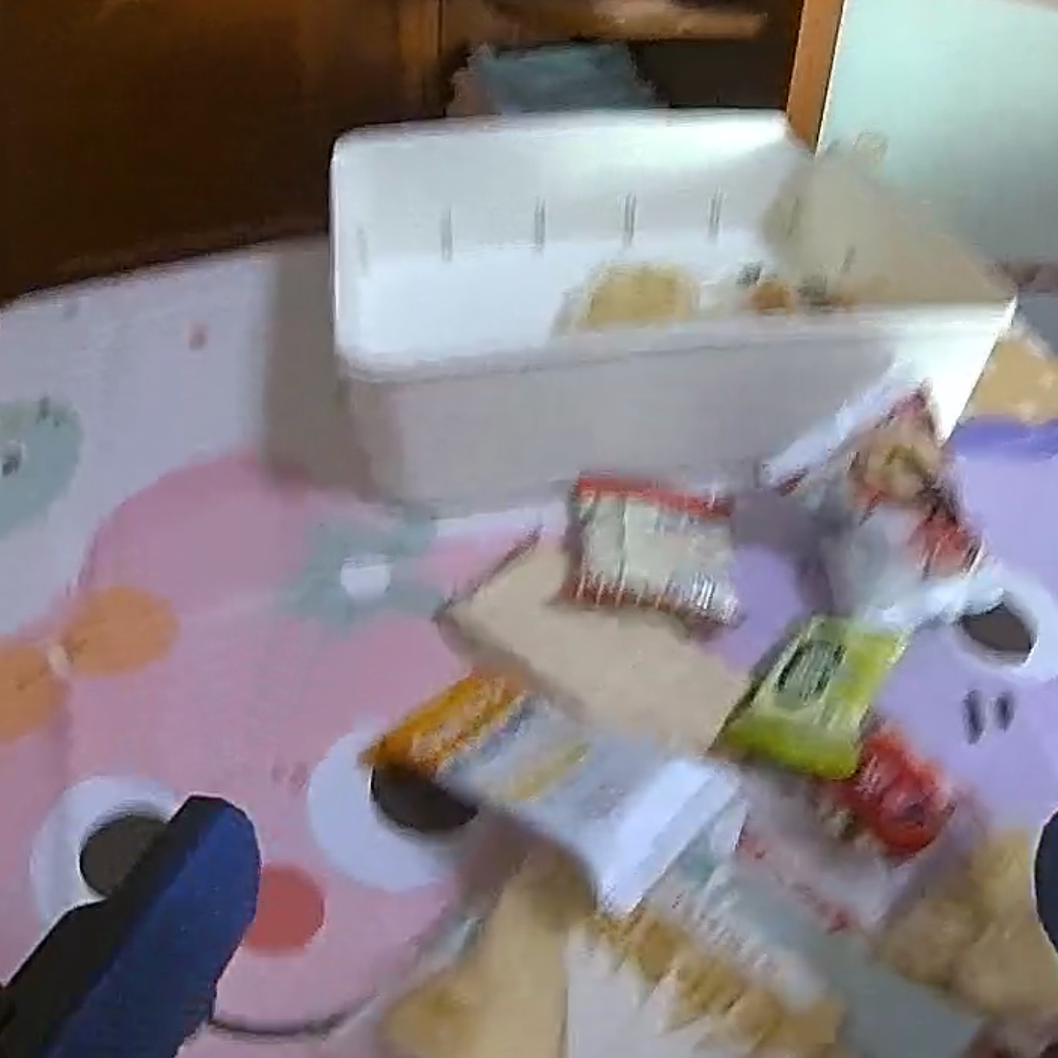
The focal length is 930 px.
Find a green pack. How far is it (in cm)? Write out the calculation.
Location: (817, 678)
Opposite edges: (761, 667), (873, 714)
Span in the image = sqrt((873 - 761)^2 + (714 - 667)^2) = 121 px
True span ≈ 4.4 cm
Distance = focal length * true span / span in the image = 930 * 4.4 / 121 = 33.8 cm
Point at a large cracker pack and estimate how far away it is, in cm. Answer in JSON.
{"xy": [629, 1048], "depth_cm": 22.1}
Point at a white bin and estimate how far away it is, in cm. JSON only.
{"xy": [644, 369], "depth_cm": 37.1}
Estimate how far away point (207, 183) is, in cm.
140.6
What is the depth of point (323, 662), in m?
0.345
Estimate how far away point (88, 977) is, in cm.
6.9
